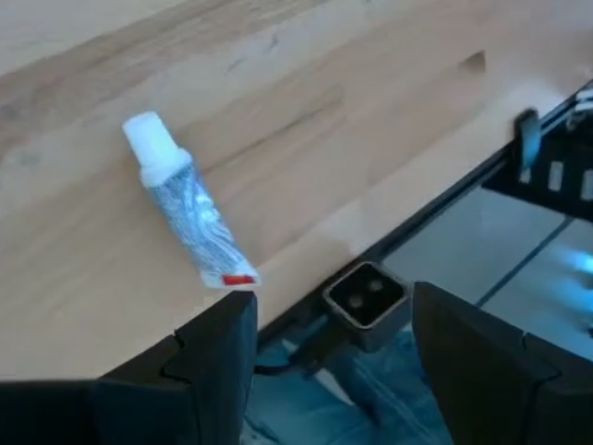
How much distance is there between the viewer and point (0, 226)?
163mm

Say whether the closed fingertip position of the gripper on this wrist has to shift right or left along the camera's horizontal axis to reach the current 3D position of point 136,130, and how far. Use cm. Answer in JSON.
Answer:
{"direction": "left", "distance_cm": 7.6}

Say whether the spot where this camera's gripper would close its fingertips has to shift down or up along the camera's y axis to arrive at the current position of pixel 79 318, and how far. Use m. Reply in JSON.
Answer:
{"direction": "down", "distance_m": 0.027}

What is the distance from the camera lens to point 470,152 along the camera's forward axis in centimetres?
32.2

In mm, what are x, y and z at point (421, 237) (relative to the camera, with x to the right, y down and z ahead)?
(102, 13, 327)

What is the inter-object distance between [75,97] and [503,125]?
0.317m

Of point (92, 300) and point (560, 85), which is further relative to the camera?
point (560, 85)

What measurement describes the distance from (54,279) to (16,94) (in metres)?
0.081

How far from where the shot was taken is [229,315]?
0.083 meters

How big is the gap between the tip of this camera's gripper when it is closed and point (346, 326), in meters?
0.147

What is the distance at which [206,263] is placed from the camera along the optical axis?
196 mm

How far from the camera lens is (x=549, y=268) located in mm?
2711

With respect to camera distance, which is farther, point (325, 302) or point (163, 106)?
point (325, 302)

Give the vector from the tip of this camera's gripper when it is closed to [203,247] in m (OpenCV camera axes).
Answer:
(-0.054, -0.008, 0.081)

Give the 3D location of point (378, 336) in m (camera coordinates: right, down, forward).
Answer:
(0.050, 0.070, 0.243)

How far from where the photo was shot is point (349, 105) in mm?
239

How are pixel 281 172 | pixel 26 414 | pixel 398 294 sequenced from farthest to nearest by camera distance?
pixel 398 294
pixel 281 172
pixel 26 414

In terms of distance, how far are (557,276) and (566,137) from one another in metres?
2.800

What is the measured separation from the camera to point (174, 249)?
0.209 meters

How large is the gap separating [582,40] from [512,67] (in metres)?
0.105

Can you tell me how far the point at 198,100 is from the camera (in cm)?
18.9

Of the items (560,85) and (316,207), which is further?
(560,85)

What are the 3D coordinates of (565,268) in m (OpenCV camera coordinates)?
(1.939, 0.336, 2.862)

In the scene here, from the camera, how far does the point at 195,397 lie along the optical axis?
2.37 inches

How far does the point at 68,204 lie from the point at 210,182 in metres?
0.066

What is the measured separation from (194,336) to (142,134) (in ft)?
0.387

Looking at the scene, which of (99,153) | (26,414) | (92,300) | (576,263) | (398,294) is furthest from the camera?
(576,263)
